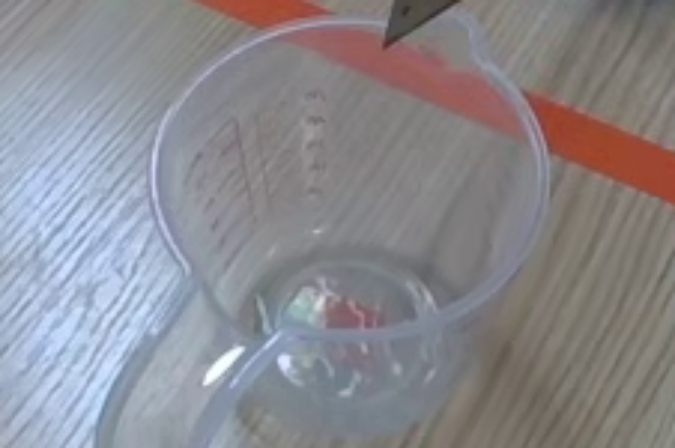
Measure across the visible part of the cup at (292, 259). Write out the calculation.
True size ≈ 12.0 cm
Endpoints: (108, 393), (522, 94)
Apparent size = √((522 - 108)² + (393 - 94)²) = 511 px
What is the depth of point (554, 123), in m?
0.385
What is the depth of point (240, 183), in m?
0.331
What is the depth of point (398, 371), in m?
0.338
